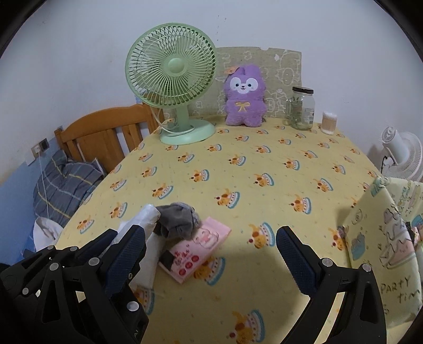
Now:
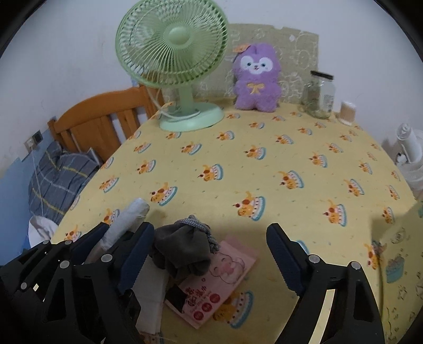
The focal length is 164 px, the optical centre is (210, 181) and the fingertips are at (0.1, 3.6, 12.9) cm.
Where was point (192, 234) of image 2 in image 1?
[180, 211]
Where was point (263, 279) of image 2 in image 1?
[233, 248]
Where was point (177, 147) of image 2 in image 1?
[174, 157]
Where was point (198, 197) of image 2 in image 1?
[189, 192]
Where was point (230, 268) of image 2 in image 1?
[207, 238]
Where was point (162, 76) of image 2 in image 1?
[163, 98]
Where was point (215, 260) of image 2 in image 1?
[197, 233]
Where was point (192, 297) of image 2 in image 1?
[179, 258]
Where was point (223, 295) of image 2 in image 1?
[201, 256]
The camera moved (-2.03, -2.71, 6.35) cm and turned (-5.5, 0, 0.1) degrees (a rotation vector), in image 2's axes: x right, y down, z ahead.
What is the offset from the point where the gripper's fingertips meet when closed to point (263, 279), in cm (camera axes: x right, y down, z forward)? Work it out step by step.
Match in image 1: (233, 248)
Lens distortion: too large to triangulate
Depth ≈ 12.3 cm
Right of the camera ≈ 4.9 cm
Down from the camera ≈ 8.9 cm
From the fingertips = (right, down, depth) - fingertips = (4.9, 8.9, 12.3) - (0.1, 3.6, 12.9) = (4.8, 5.3, -0.6) cm
Between the fingers? no
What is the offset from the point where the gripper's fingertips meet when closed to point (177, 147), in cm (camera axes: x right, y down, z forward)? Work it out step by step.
Match in image 1: (174, 157)
Lens distortion: small
With the camera's turn undone = (174, 157) rotated by (5.5, 0, -0.1) degrees = (173, 141)
Disparity in y = 141 - 147 = -6 px, too small to triangulate
Depth ≈ 30.1 cm
Right of the camera ≈ -6.2 cm
Down from the camera ≈ -6.4 cm
From the fingertips = (right, down, depth) - fingertips = (-6.2, -6.4, 30.1) - (0.1, 3.6, 12.9) = (-6.3, -10.0, 17.2) cm
Between the fingers? no
